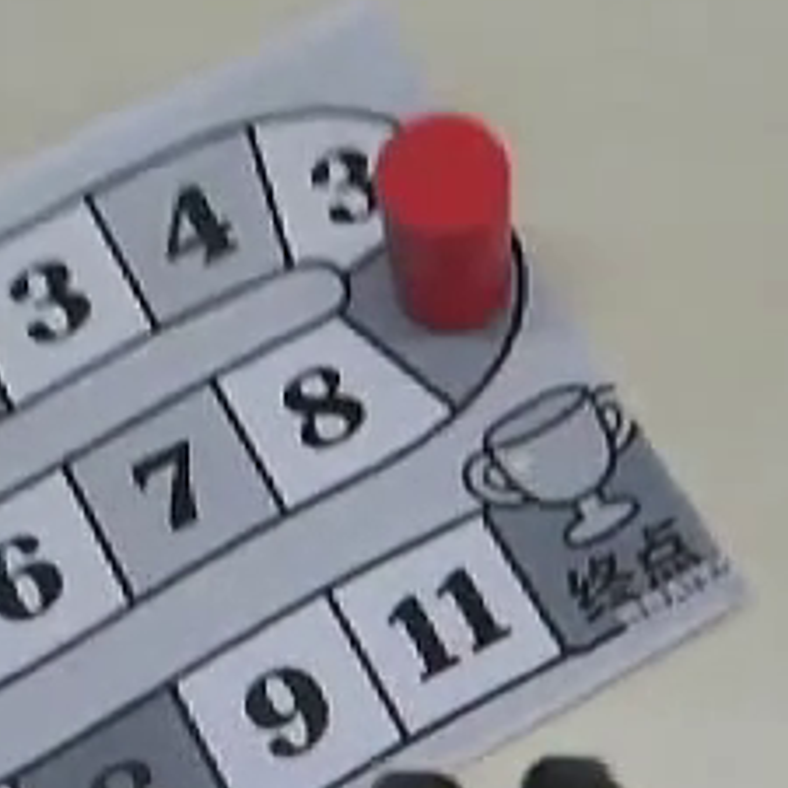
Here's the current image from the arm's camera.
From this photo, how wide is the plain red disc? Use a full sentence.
To grasp the plain red disc, the gripper must open about 3.0 cm.
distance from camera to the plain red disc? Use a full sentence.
The plain red disc lies at roughly 42.7 cm from the camera.
